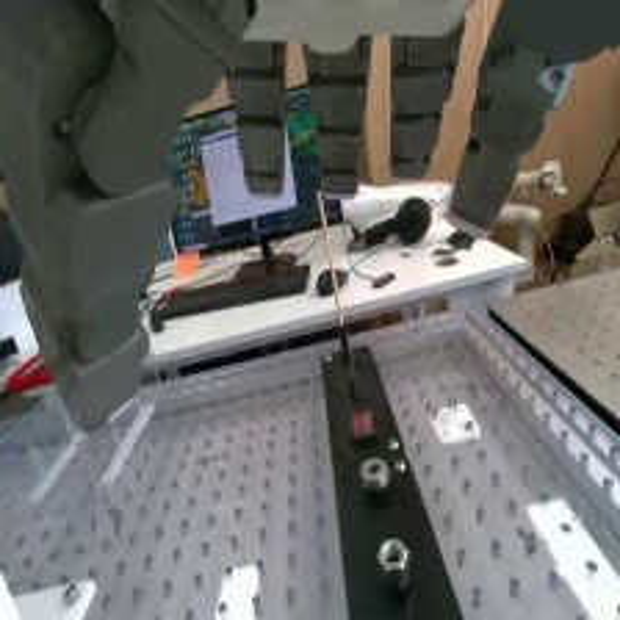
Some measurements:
depth at pixel [441, 139] (m):
2.63
depth at pixel [366, 181] (m):
2.70
depth at pixel [372, 200] (m):
1.22
depth at pixel [471, 292] (m):
0.90
depth at pixel [590, 139] (m):
2.78
depth at pixel [40, 502] (m):
0.41
camera range to pixel [388, 499] (m):
0.31
pixel [372, 200] distance from pixel [441, 139] (m):
1.70
